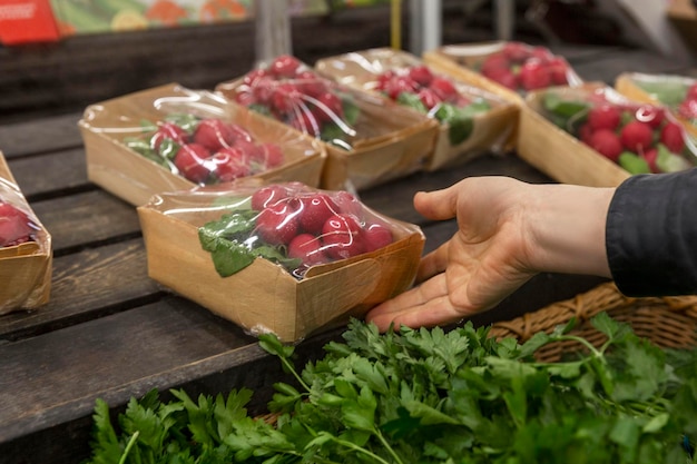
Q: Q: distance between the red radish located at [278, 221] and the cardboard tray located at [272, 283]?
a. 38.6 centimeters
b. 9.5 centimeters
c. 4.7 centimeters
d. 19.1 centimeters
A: c
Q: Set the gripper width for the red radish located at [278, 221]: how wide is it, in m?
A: 0.028 meters.
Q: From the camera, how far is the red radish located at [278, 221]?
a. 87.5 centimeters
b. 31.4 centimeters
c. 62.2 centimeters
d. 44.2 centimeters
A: a
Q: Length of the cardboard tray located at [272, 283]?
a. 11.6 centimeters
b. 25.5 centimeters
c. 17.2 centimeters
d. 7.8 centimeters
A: c
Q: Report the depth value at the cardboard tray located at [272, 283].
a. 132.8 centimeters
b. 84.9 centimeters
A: b
